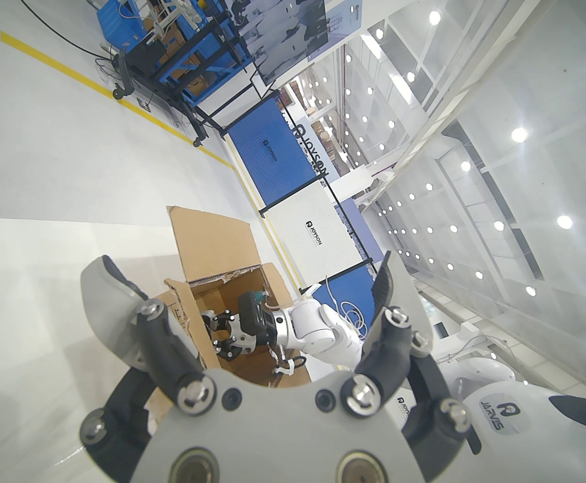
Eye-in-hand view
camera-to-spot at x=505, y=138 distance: 3.7 m.
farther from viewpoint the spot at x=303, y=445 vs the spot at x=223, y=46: The spot at x=223, y=46.
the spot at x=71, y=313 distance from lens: 0.3 m.
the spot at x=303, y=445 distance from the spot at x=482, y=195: 6.3 m.
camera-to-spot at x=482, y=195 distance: 4.5 m.
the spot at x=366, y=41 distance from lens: 4.3 m.
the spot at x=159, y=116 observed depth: 2.1 m.
